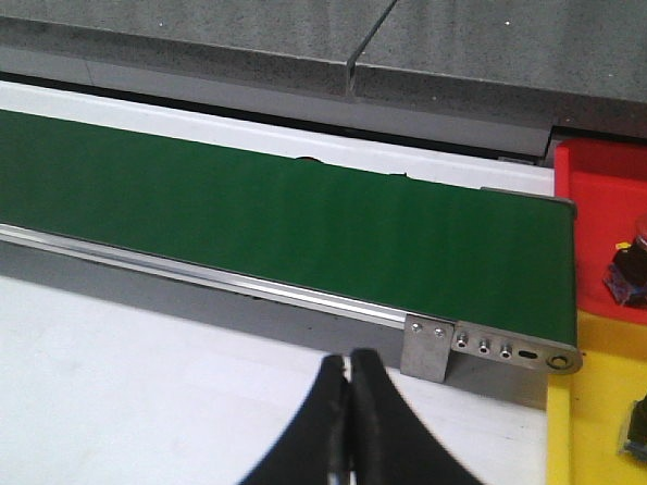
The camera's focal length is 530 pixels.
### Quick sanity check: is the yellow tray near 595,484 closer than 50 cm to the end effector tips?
yes

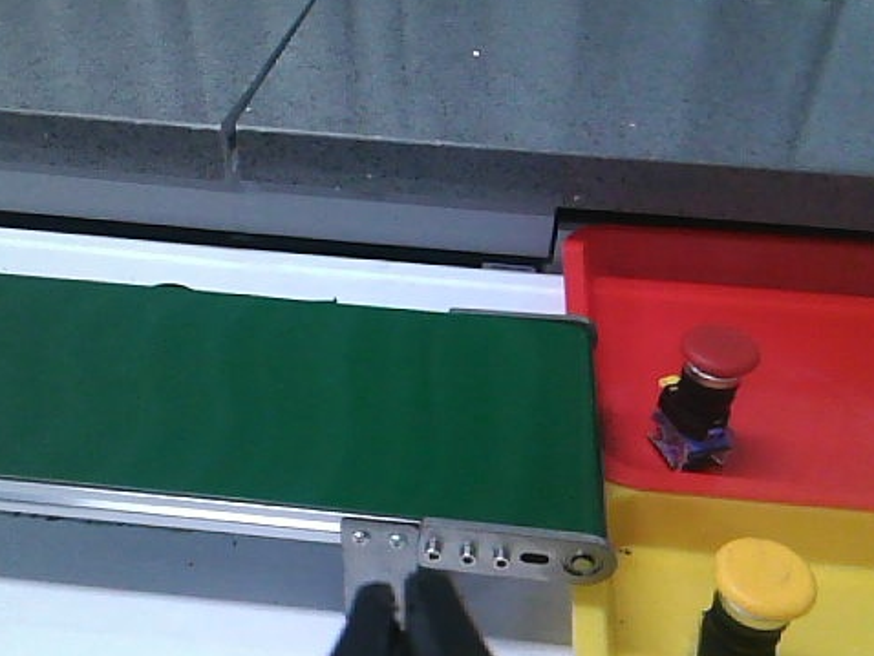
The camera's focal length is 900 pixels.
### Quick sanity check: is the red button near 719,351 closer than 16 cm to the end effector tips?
no

